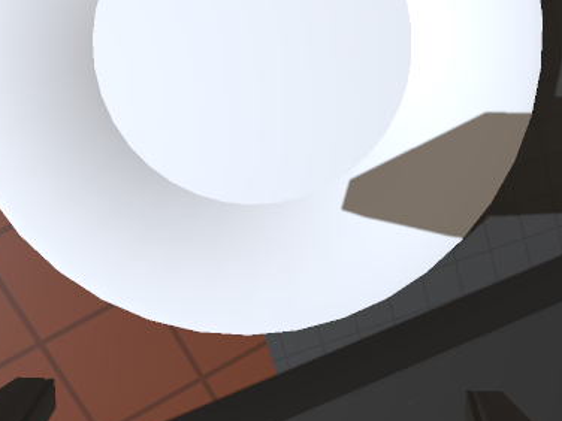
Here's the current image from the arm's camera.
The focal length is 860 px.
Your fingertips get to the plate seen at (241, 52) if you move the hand 1 centimeter left, 4 centimeters up and 9 centimeters forward.
